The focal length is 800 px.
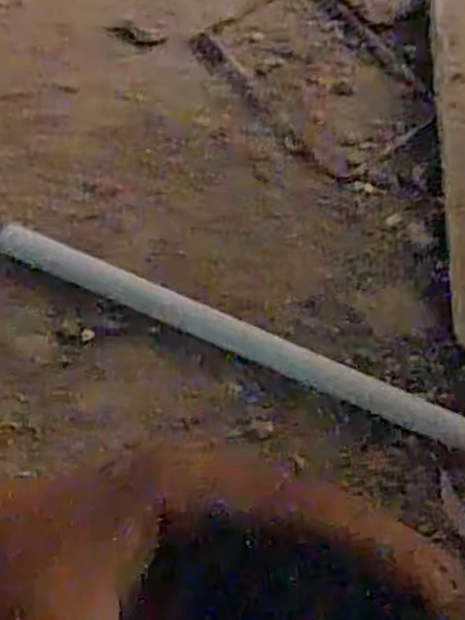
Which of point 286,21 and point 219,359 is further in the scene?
point 286,21

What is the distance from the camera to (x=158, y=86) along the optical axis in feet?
1.737

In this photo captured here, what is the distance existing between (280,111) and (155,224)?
11.4cm

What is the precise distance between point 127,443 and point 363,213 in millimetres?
201

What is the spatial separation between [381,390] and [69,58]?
293 millimetres

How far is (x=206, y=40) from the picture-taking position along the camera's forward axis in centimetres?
54.5

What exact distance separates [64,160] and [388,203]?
198mm

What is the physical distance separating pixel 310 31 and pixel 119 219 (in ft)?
0.632

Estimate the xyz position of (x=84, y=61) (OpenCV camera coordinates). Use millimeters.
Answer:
(-93, -157, 534)

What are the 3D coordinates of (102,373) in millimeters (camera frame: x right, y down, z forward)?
(-70, 35, 439)

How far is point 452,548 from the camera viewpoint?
0.401 m

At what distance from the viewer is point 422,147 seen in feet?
1.667

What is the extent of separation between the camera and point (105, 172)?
496 mm

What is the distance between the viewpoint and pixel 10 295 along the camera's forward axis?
0.448 meters

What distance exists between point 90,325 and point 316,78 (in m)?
0.228

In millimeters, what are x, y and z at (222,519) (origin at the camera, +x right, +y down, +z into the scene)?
(-5, 112, 419)

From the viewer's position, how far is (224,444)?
42.7 centimetres

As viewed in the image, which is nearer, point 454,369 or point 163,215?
point 454,369

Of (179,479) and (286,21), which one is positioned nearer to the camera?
(179,479)

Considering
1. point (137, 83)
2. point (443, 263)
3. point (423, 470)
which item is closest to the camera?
point (423, 470)

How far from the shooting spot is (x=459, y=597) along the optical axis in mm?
390

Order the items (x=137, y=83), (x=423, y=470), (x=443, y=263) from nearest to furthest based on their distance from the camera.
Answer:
1. (x=423, y=470)
2. (x=443, y=263)
3. (x=137, y=83)

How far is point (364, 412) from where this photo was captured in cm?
42.6
